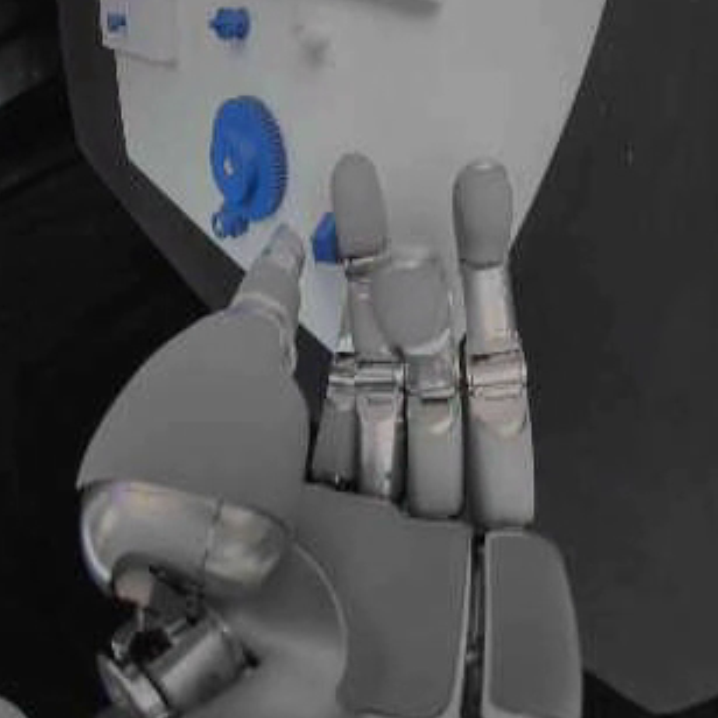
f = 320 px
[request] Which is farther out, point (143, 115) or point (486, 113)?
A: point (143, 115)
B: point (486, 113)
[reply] A
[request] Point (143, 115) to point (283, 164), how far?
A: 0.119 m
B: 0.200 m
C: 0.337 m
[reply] B
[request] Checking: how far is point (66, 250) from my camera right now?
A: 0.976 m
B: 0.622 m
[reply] B
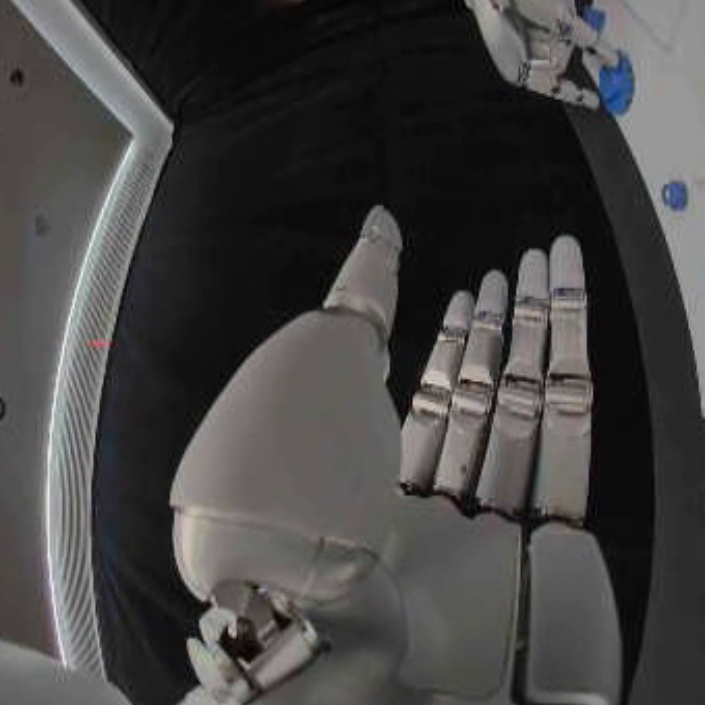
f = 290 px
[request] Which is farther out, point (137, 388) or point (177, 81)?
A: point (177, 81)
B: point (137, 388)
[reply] A
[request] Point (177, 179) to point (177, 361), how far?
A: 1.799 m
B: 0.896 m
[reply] B
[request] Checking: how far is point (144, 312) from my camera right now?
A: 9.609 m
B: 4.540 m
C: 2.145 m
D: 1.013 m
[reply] D
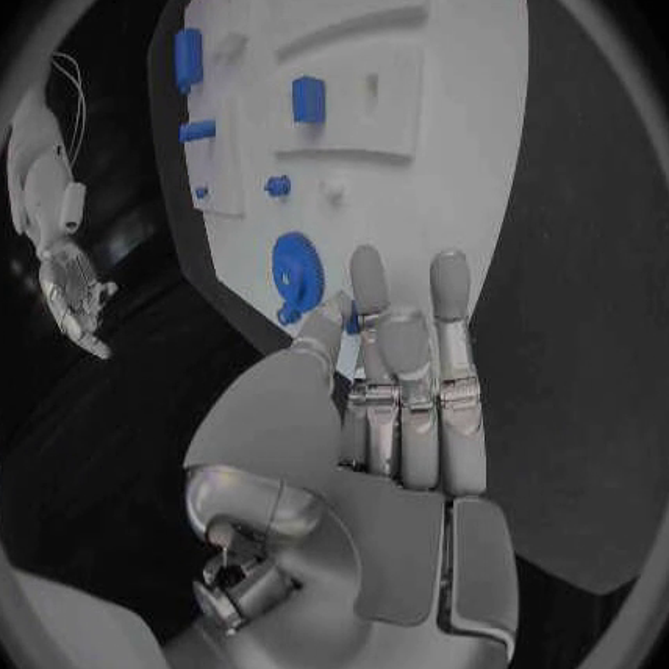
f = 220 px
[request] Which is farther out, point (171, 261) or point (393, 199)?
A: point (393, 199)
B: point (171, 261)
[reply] B
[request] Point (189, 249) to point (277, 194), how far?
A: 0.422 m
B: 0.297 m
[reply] A
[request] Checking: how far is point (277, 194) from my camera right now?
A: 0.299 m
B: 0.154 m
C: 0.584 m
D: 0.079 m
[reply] B
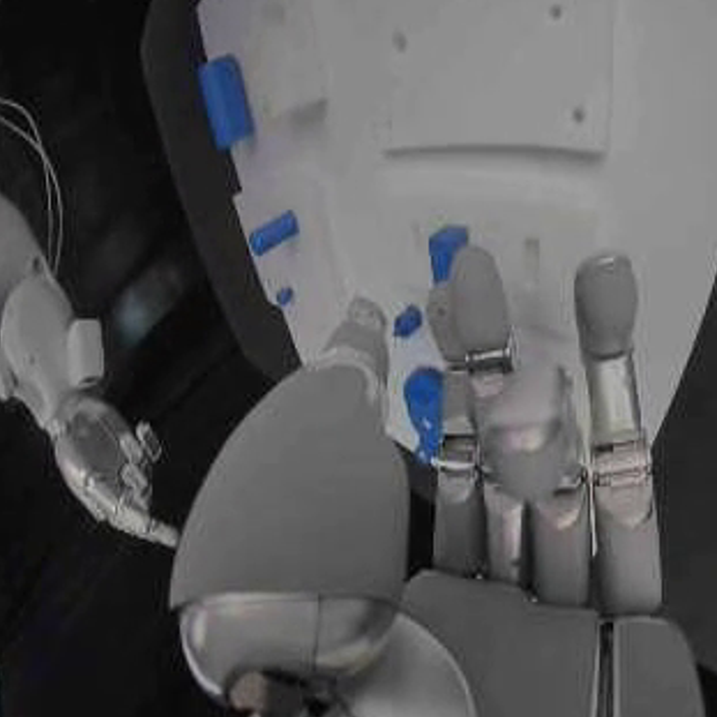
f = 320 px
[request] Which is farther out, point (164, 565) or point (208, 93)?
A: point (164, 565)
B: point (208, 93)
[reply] A
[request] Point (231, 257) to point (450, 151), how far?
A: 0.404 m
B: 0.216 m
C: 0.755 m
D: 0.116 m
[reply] A
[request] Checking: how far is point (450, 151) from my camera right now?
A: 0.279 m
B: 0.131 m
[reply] B
